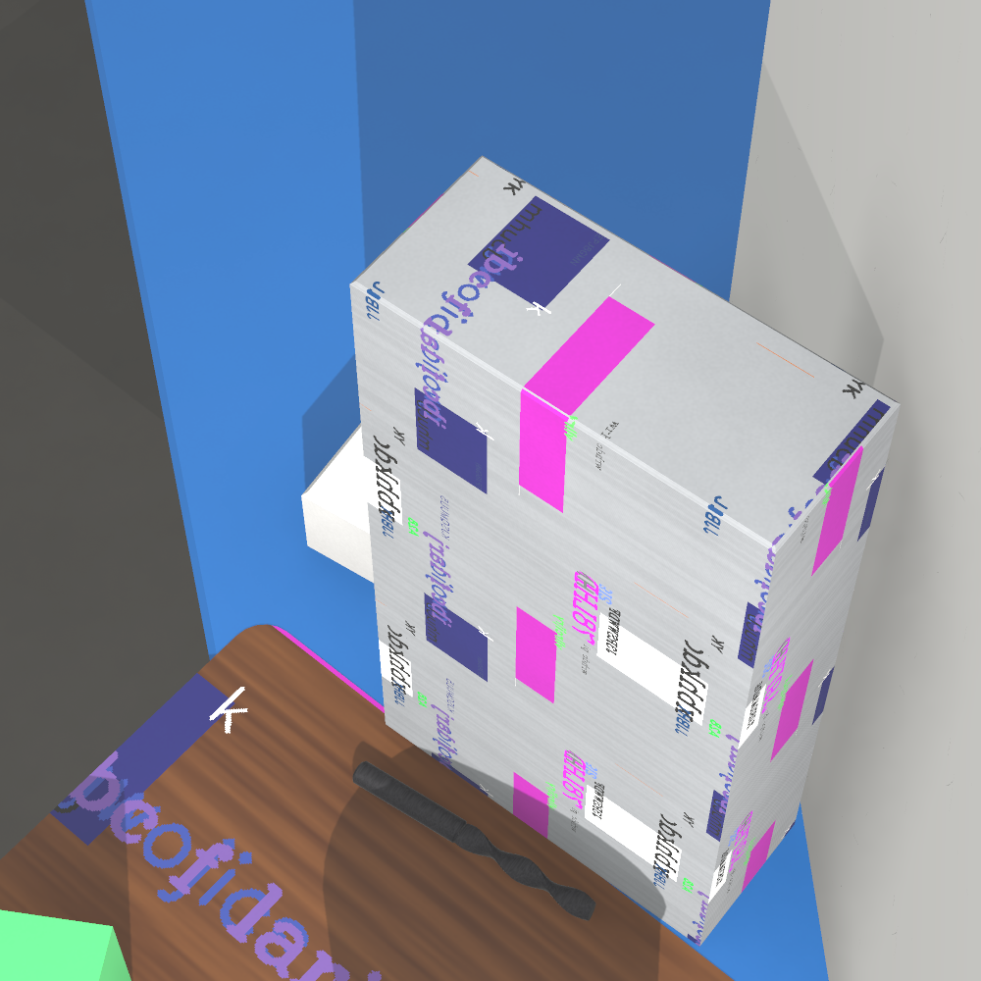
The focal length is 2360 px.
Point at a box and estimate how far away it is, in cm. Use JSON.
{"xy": [606, 537], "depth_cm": 43.5}
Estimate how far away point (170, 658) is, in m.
1.385
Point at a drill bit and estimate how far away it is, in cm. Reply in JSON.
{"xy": [468, 837], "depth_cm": 55.7}
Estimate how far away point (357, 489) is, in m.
0.584
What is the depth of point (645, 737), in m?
0.485
